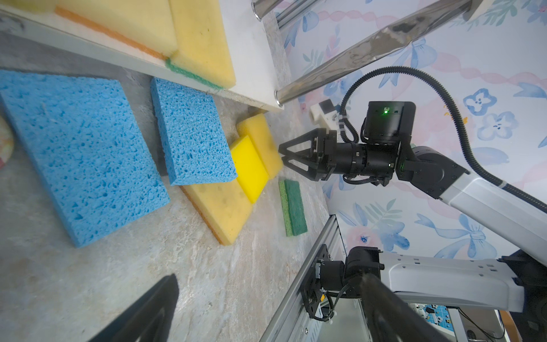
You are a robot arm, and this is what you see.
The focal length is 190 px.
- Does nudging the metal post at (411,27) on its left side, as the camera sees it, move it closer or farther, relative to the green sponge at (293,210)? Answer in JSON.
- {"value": "farther"}
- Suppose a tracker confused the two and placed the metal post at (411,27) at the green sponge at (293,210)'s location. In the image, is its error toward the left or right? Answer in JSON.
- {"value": "left"}
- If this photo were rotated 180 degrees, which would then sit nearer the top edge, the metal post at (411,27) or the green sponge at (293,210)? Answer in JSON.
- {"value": "the green sponge"}
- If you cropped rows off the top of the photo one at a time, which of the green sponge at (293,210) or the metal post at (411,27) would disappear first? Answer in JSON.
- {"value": "the metal post"}
